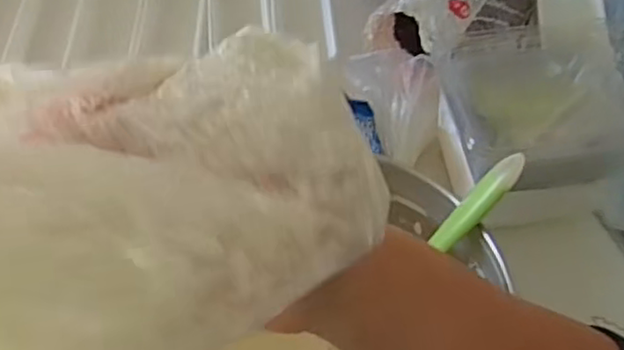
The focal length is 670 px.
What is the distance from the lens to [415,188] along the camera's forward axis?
1.648ft

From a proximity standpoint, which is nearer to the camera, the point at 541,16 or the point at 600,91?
the point at 600,91

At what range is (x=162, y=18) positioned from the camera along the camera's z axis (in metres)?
0.882

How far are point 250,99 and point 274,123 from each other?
0.010m

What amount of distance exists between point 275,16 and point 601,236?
0.494m

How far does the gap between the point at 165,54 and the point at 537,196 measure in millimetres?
482

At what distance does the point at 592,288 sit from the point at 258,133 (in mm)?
617

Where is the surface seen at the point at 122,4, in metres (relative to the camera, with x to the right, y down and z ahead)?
(-0.251, -0.228, 0.893)

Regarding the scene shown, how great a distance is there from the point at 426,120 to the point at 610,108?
18.3cm

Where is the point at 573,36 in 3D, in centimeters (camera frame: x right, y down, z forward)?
(30.7, -16.3, 77.5)

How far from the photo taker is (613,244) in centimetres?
68.7

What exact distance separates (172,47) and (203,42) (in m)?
0.041

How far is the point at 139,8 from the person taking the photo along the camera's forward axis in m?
0.890

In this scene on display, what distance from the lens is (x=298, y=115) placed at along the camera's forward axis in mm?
168

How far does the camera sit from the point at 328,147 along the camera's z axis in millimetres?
164

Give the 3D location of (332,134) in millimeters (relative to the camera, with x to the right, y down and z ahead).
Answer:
(5, -10, 165)

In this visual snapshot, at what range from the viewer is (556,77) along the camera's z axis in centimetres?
67.8

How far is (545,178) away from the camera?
70.1cm

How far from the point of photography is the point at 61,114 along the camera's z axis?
174 mm
